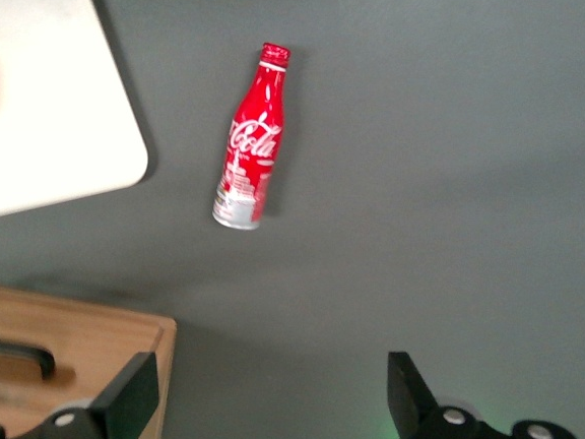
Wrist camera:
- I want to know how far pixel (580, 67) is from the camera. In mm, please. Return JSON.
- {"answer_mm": 418}
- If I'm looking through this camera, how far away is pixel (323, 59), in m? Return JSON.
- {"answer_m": 0.403}
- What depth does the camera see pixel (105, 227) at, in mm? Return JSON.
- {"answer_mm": 462}
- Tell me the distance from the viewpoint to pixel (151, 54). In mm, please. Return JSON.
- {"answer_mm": 395}
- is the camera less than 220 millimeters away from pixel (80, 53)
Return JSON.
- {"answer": false}
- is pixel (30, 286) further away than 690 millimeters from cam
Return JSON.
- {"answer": false}
